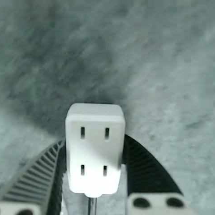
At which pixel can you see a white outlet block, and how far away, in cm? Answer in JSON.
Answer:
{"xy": [94, 150], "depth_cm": 10.8}

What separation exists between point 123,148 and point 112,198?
2.76 inches

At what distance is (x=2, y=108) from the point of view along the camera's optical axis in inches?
4.87

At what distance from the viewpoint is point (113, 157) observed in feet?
0.361

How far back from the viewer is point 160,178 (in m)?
0.090

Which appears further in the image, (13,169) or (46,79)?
(13,169)

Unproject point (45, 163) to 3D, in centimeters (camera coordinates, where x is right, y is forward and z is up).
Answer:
(-3.1, 9.8, -2.8)

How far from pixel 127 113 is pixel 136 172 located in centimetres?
4.6

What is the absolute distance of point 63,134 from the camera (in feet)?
0.440

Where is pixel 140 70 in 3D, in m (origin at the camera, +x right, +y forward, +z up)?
(0.020, 0.121, 0.022)

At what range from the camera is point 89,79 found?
0.397ft

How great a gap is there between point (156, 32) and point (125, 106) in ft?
0.152

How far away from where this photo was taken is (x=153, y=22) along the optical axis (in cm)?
11.1

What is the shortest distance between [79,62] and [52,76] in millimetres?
18

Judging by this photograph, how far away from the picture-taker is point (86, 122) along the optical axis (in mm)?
101

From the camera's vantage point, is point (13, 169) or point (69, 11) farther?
point (13, 169)

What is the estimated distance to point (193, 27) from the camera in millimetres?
114

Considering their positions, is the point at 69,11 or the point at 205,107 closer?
the point at 69,11
